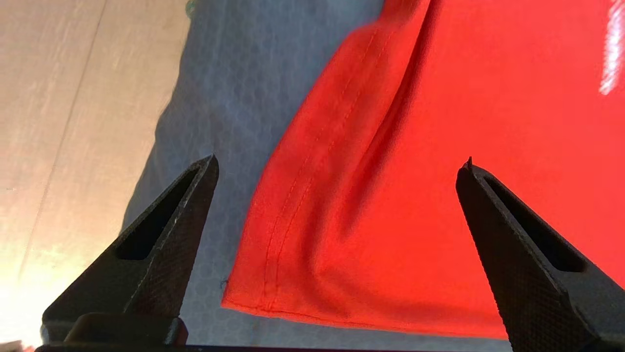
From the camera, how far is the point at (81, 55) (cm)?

66.7 centimeters

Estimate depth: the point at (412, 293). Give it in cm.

15.8 centimeters

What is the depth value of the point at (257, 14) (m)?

0.159 meters

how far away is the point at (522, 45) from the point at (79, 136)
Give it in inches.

30.6 inches

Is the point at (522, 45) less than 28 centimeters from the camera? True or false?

True

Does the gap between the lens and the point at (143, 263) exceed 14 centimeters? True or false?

False

